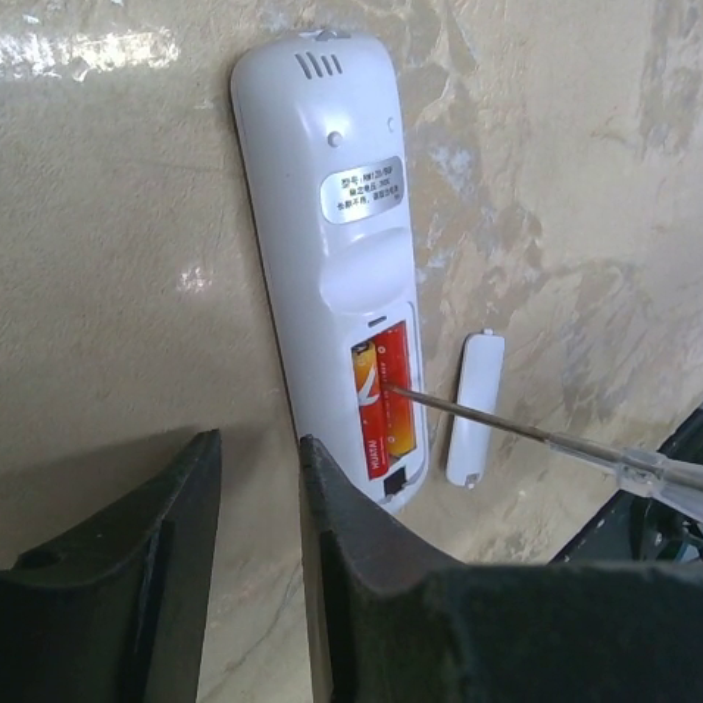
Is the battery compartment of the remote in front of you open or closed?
It is open.
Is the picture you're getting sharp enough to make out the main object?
Yes, the main object is clear enough to make out, though the image is a little soft and there is some glare at the upper left.
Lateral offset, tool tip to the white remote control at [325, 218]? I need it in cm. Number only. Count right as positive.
1.7
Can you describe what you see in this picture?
A white remote control lies face down on a beige, marbled surface with two red and orange batteries showing, while a thin metal rod with a clear handle touches the batteries and a small white cover lies beside it.
